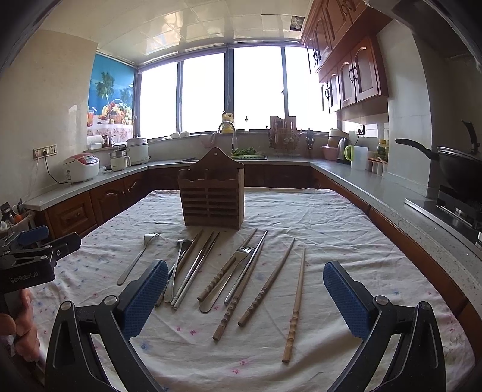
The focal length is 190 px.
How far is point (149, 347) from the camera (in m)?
0.140
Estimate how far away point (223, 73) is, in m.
1.832
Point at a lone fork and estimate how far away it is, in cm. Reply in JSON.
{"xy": [137, 258], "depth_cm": 30.3}
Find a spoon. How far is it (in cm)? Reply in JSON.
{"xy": [175, 265], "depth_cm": 29.0}
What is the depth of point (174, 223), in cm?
45.5
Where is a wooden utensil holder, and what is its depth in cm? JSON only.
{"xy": [211, 196], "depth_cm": 41.3}
